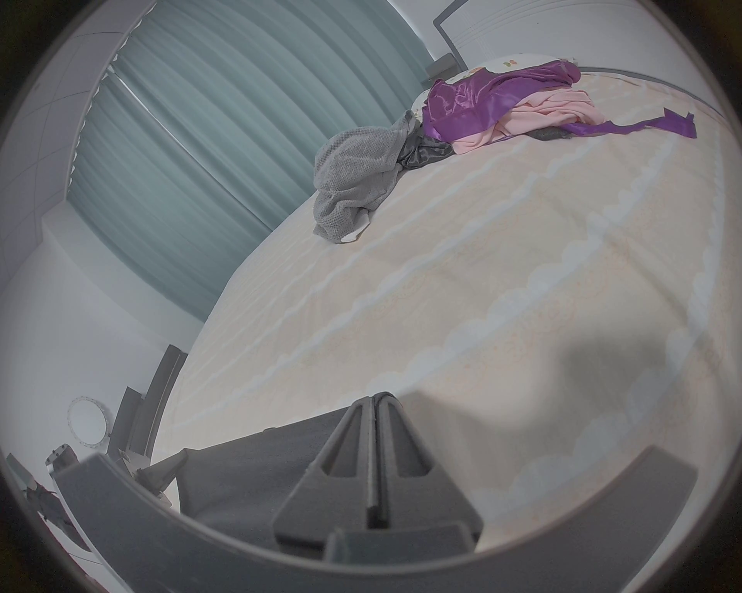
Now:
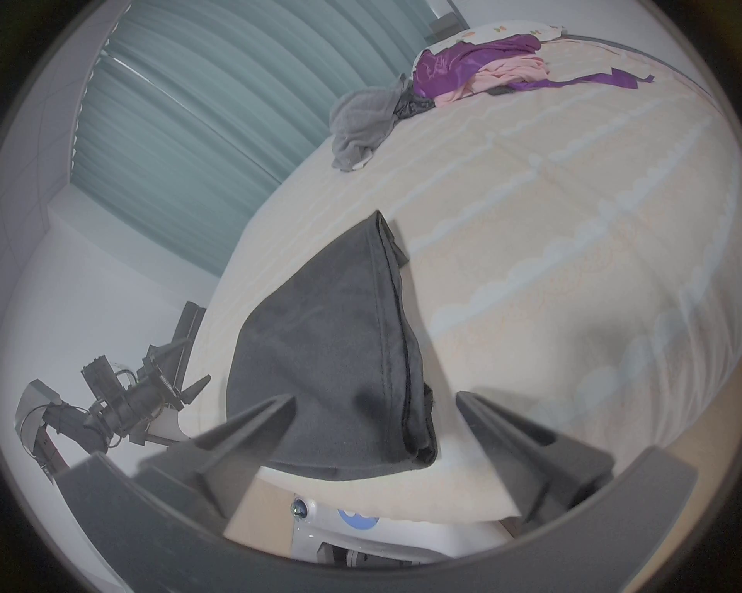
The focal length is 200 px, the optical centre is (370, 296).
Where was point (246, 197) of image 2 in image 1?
[234, 242]
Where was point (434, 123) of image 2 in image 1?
[462, 178]
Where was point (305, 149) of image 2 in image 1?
[297, 196]
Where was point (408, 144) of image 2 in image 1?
[427, 212]
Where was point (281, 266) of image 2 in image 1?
[242, 380]
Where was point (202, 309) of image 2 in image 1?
[183, 356]
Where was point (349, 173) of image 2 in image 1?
[336, 246]
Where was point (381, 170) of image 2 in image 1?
[385, 256]
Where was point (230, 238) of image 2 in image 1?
[217, 282]
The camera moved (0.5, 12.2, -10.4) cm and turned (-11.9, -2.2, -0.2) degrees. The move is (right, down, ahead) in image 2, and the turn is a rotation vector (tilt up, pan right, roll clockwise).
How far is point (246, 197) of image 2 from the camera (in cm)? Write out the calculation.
In image 1: (234, 242)
Lens distortion: too large to triangulate
Depth ~ 147.4 cm
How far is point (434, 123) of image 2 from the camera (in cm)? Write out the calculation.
In image 1: (462, 178)
Lens distortion: too large to triangulate
Depth ~ 26.6 cm
